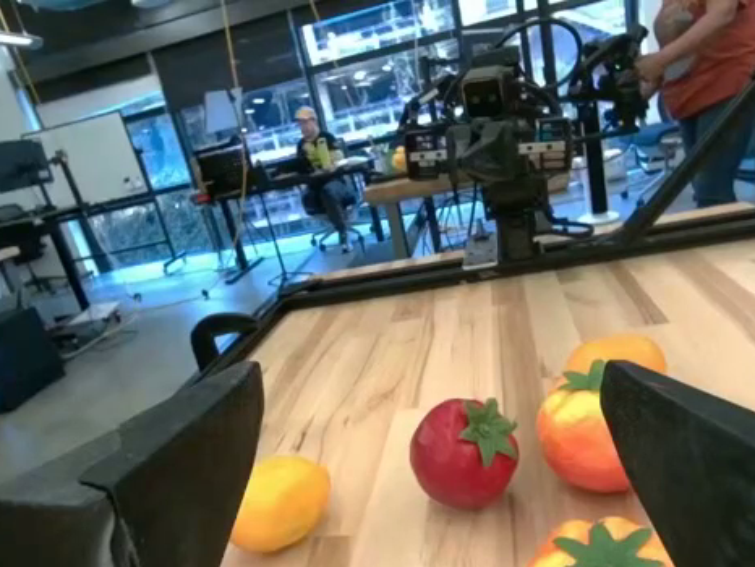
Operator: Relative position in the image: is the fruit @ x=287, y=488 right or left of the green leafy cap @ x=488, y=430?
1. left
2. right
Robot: 1
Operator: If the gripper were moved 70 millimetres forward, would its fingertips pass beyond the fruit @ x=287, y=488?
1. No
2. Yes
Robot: 1
